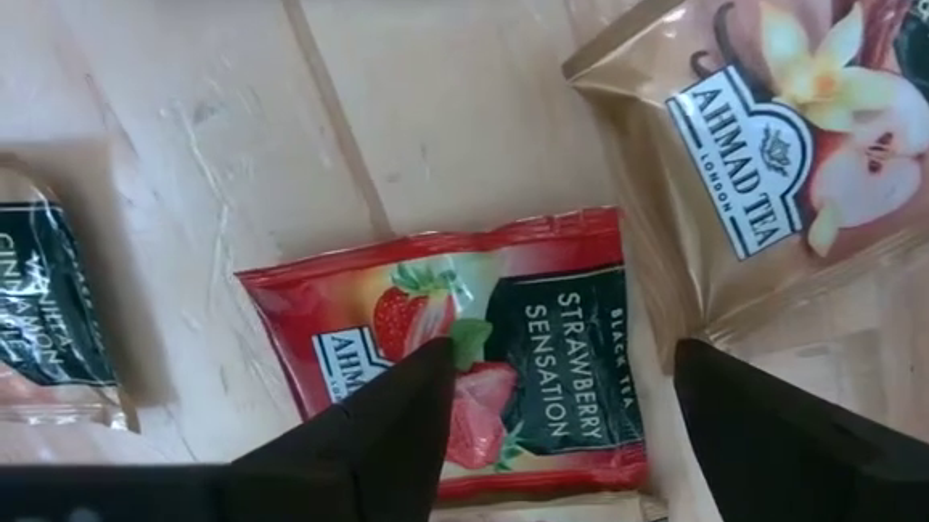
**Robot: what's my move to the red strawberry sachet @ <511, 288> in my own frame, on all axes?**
1.1 centimeters left, 1.6 centimeters up, 0.2 centimeters back.

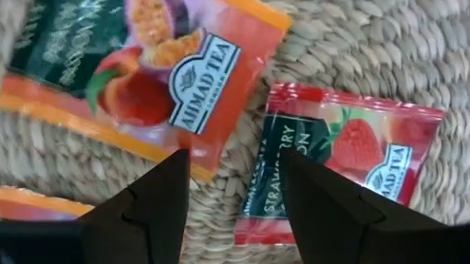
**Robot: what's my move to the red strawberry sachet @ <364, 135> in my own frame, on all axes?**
4.9 centimeters right, 0.7 centimeters up, 1.0 centimeters forward.

